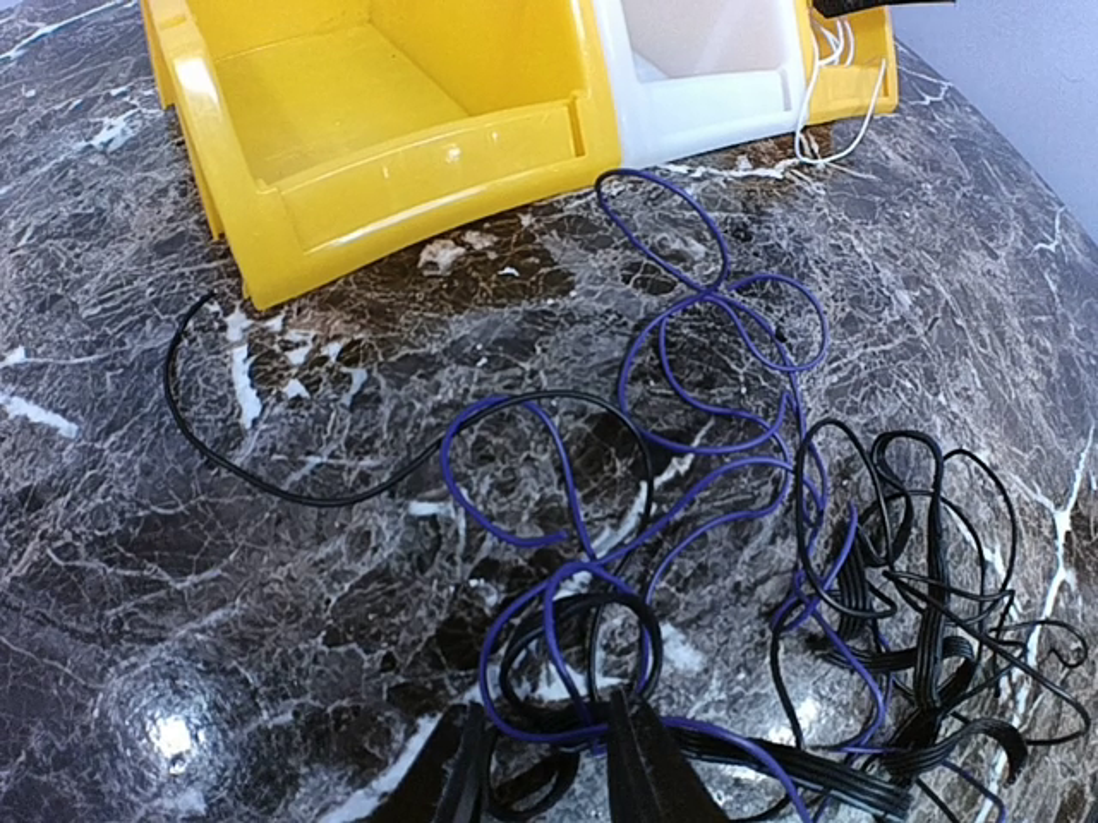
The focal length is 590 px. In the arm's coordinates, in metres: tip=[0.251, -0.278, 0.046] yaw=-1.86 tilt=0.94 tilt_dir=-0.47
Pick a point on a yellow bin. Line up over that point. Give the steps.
Yellow bin: at (355, 129)
Spot straight below the gripper: (523, 723)
Offset right in the picture ≈ -0.064 m
Offset up in the picture ≈ 0.194 m
Picture right, in the arm's axes = (cos(yaw), sin(yaw)) = (cos(-1.86), sin(-1.86)) = (-0.285, -0.958)
Picture up, in the arm's axes = (-sin(yaw), cos(yaw)) = (0.958, -0.285)
Move = offset right × picture right + offset up × picture up = -0.064 × (-0.285, -0.958) + 0.194 × (0.958, -0.285) = (0.204, 0.006) m
Target = tip + move = (0.251, -0.278) + (0.204, 0.006) = (0.455, -0.272) m
Distance to move = √(0.204² + 0.006²) = 0.204 m
Lined up before the move (within 0.02 m)? 0.204 ≥ 0.02, so no
